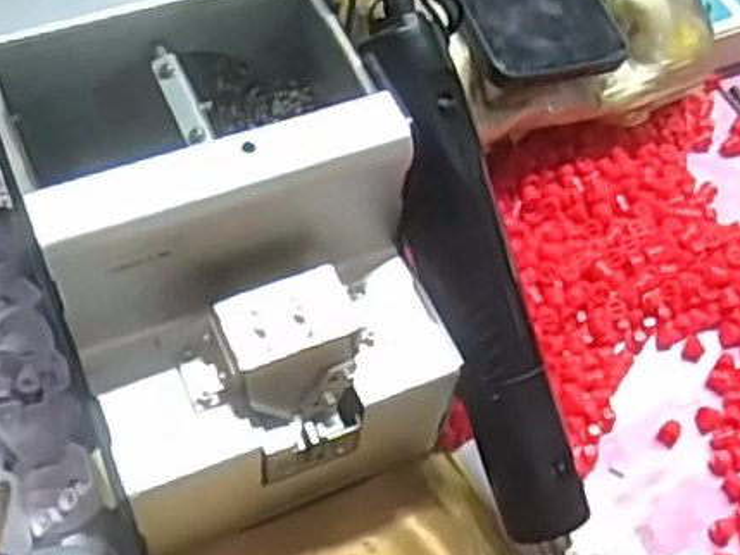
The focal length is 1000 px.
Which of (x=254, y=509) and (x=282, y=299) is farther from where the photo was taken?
(x=254, y=509)

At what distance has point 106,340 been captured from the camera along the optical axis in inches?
13.74

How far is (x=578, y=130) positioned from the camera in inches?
20.48

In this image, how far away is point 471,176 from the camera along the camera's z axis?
1.226 feet

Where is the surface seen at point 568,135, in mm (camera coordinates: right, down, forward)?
(103, -74, 517)

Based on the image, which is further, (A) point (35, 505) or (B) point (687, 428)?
(B) point (687, 428)

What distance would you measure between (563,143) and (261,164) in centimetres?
23.5

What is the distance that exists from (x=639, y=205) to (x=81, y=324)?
0.282 m

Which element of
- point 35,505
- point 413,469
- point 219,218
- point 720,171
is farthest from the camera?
point 720,171

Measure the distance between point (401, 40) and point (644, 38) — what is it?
0.184 meters

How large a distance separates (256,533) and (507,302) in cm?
13.5

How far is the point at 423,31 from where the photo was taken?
375mm

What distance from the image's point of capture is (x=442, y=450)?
42.4cm

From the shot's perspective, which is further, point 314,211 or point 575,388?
point 575,388

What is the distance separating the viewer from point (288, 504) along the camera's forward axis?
1.320ft

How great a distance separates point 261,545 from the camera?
1.295 ft

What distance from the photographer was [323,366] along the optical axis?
0.341 m

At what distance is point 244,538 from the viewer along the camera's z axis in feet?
1.298

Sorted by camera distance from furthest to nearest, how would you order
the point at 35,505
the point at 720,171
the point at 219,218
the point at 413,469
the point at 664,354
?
the point at 720,171
the point at 664,354
the point at 413,469
the point at 35,505
the point at 219,218

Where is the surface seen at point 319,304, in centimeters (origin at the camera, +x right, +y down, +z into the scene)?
(-1.7, 0.9, 34.3)

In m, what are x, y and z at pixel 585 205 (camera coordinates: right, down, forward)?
(0.106, -0.035, 0.491)

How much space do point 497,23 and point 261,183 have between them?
0.620 feet

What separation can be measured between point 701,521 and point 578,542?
5.5 cm
